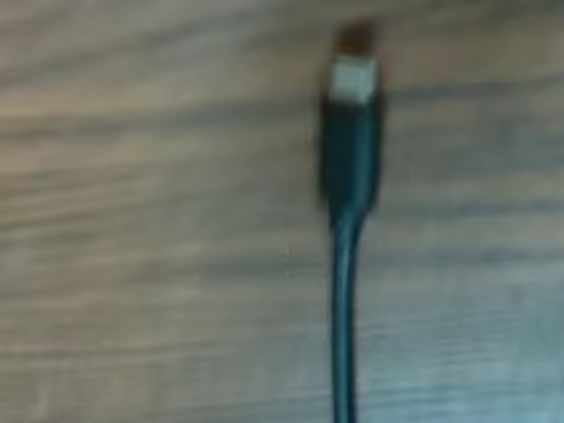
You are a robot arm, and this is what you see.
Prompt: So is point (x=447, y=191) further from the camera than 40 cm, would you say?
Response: No.

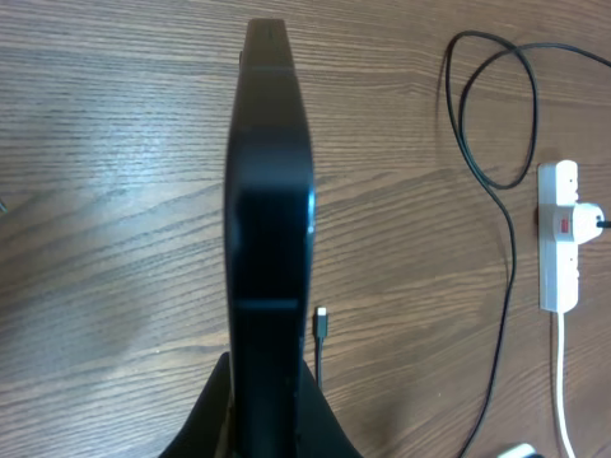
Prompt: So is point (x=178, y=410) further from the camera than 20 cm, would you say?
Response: Yes.

